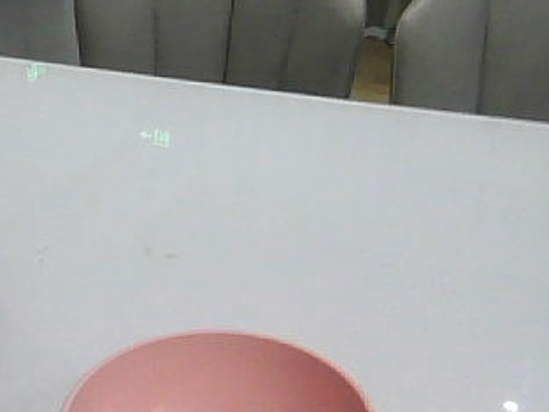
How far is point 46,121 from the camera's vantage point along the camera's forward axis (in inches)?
33.68

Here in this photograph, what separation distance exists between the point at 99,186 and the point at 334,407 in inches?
15.00

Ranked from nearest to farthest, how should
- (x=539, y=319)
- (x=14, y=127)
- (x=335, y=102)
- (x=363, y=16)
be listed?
(x=539, y=319) < (x=14, y=127) < (x=335, y=102) < (x=363, y=16)

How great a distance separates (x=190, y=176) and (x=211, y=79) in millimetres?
788

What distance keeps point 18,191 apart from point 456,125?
440mm

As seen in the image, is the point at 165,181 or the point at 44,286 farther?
the point at 165,181

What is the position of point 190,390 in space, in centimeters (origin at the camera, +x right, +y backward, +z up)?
(-4.1, -42.0, -9.1)

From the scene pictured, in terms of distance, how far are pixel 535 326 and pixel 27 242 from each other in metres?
0.354

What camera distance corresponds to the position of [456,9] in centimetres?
128.9

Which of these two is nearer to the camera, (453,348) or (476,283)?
(453,348)

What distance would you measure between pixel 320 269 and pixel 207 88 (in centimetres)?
41.8

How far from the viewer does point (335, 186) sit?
2.436 ft

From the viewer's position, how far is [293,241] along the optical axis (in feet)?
2.126

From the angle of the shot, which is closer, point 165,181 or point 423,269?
point 423,269

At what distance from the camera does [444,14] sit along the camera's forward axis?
128.1cm

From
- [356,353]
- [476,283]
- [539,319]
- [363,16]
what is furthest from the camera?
[363,16]

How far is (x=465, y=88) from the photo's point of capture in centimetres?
132.0

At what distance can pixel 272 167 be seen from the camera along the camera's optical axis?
0.772m

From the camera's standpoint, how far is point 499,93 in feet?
4.394

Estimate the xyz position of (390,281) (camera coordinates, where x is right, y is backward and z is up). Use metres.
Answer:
(0.079, -0.598, -0.052)

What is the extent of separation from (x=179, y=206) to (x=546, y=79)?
81.8 cm

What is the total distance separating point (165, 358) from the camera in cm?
42.1

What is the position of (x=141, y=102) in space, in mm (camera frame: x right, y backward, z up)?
(-142, -921, 111)
